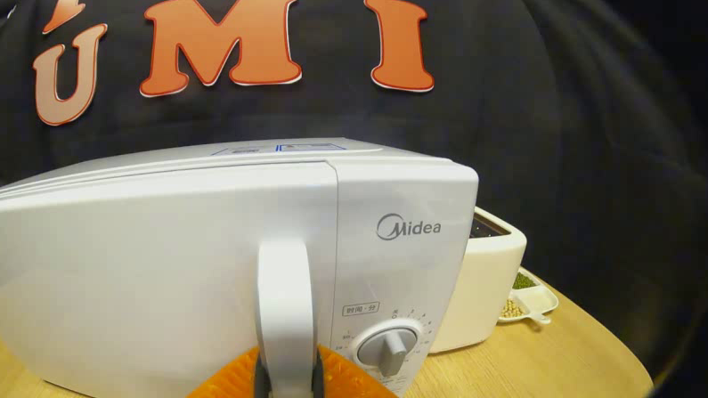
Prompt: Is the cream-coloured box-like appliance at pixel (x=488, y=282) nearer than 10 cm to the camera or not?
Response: no

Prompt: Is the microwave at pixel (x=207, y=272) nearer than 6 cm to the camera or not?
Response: no

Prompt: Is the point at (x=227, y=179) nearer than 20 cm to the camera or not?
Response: yes

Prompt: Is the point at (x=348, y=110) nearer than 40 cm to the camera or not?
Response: no

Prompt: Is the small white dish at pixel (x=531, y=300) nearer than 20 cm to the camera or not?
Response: no

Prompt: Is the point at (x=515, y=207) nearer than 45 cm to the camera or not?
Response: no

